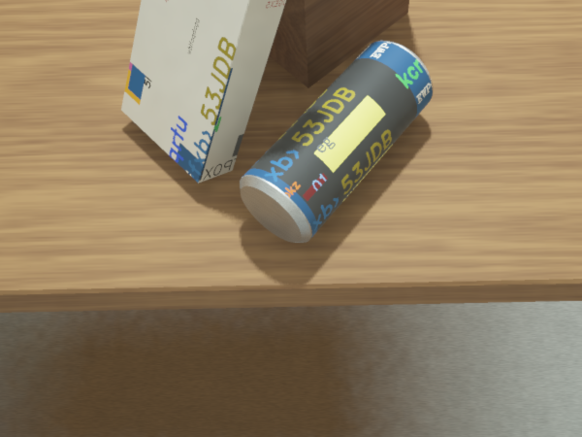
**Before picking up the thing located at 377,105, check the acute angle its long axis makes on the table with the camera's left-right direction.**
~52°

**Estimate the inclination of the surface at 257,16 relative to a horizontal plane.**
~90°

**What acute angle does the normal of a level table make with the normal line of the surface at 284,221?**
~90°

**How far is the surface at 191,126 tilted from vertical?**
~27°

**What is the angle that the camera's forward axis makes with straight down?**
~30°

